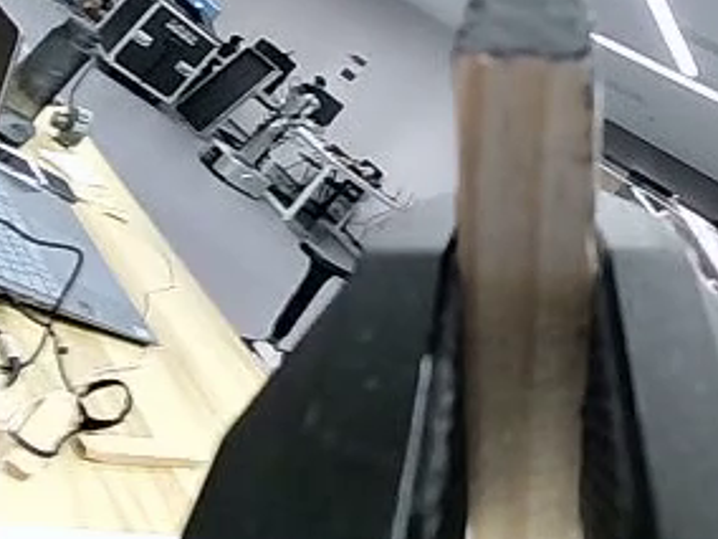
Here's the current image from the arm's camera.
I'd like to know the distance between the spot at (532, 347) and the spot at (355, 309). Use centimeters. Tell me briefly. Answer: Going straight from the spot at (532, 347) to the spot at (355, 309) covers 1.7 centimeters.
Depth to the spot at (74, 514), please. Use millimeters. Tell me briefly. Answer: From the viewpoint of this photo, the spot at (74, 514) is 625 millimeters away.
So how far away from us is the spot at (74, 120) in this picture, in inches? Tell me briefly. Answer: The depth of the spot at (74, 120) is 59.3 inches.
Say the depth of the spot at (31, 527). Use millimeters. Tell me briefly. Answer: The range from the camera to the spot at (31, 527) is 572 millimeters.
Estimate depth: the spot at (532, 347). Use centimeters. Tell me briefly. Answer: Relative to the camera, the spot at (532, 347) sits at a depth of 7.4 centimeters.
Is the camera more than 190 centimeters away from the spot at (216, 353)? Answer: No
